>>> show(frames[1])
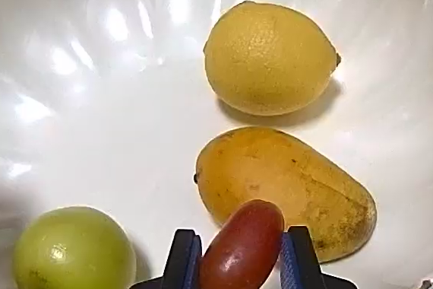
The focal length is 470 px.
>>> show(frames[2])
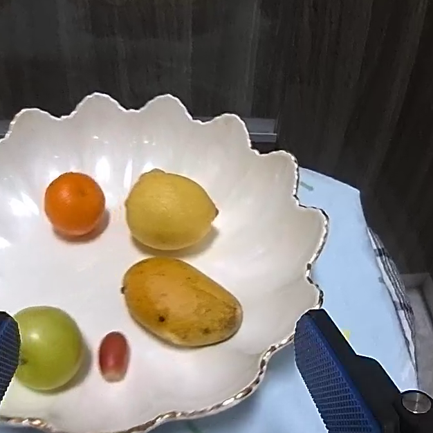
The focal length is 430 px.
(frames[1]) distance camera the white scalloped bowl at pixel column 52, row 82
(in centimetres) 26.6 cm or so.
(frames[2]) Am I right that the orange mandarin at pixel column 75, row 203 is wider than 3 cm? Yes.
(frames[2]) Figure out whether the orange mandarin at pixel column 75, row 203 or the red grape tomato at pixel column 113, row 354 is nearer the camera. I'd say the red grape tomato.
